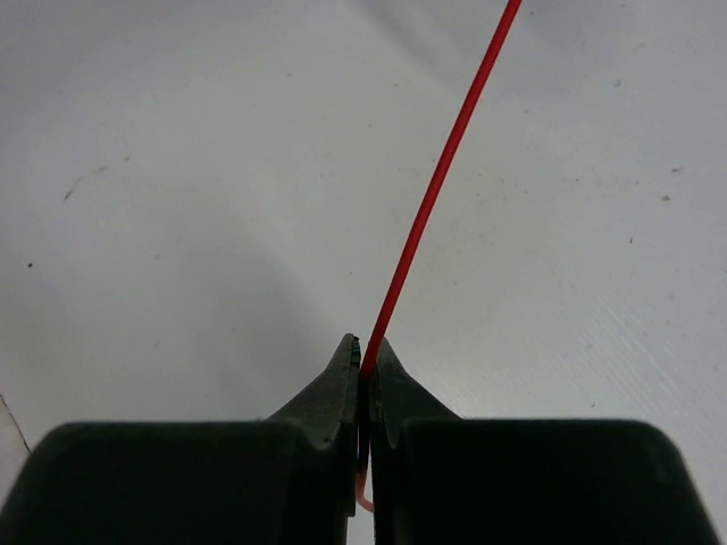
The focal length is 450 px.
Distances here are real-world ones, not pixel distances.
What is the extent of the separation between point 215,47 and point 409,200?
22.5 cm

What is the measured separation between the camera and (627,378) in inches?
12.35

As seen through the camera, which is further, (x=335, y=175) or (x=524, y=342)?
(x=335, y=175)

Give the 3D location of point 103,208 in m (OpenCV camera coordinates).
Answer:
(-0.213, -0.054, 0.356)

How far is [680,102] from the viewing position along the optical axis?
368 millimetres

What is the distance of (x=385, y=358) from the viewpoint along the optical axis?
4.69 inches

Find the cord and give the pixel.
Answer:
(437,182)

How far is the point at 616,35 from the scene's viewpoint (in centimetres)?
38.6

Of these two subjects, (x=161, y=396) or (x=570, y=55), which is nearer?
(x=161, y=396)

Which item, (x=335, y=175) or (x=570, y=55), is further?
(x=570, y=55)

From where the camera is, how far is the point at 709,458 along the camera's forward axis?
299 mm

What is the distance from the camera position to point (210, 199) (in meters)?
0.356

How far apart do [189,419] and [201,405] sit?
0.041 feet

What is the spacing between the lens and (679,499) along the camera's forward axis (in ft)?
0.100

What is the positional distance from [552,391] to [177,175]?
0.332 meters

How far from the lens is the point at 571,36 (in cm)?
38.7

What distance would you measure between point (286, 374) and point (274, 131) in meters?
0.198

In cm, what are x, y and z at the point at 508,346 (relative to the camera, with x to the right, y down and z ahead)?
(10.0, 5.1, 32.1)
